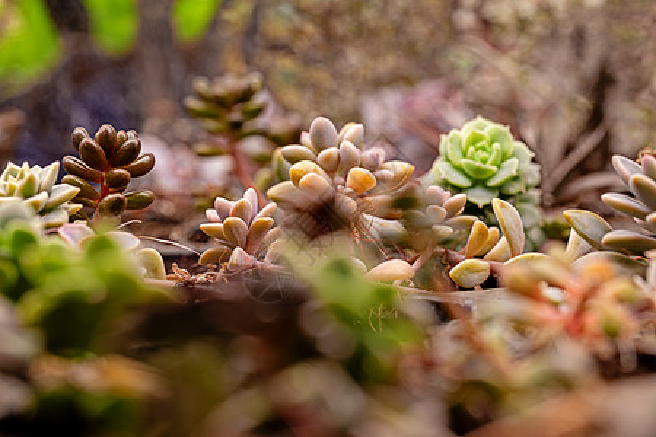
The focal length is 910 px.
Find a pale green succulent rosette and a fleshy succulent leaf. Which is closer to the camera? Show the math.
Pale green succulent rosette: at (484, 163), depth ≈ 40.2 cm
Fleshy succulent leaf: at (588, 226), depth ≈ 32.9 cm
Compare the depths: 32.9 < 40.2
Closer: fleshy succulent leaf
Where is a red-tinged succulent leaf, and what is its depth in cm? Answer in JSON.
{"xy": [510, 225], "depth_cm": 34.3}
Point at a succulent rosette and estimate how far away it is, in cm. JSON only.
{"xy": [336, 179], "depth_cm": 34.4}
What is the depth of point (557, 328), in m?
0.270
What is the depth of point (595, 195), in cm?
49.8
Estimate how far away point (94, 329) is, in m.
0.242
